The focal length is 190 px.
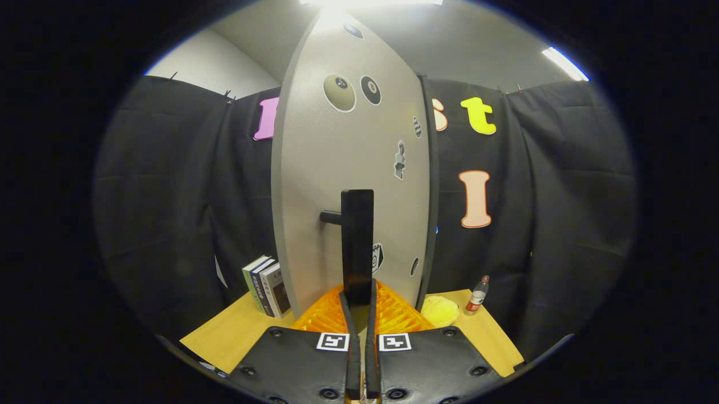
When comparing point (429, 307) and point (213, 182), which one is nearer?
point (429, 307)

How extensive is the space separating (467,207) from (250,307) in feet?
3.85

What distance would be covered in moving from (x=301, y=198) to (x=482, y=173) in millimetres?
911

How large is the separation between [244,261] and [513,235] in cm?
140.6

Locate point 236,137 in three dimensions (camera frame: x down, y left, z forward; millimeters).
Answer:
(-419, 682, 812)

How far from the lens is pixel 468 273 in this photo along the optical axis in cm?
78.1

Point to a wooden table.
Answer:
(230, 336)

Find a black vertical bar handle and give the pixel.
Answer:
[357,242]

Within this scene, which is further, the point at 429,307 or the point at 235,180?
the point at 235,180

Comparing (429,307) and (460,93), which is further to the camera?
(460,93)

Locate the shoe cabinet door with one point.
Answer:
(338, 168)

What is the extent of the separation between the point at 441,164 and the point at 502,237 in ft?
1.75

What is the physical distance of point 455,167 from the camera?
0.79 metres

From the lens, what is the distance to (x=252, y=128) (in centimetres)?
80.2

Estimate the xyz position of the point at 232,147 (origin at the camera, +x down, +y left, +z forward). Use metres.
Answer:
(-0.352, 0.697, 0.817)

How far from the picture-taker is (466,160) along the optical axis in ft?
2.55

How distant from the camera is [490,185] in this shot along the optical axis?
75.1 cm

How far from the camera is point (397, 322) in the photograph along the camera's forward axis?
8.2 cm

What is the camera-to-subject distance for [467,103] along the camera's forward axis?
75.3 cm

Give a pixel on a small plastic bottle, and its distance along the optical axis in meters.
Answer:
[477, 296], 0.512 meters

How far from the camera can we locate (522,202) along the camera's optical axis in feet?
2.25
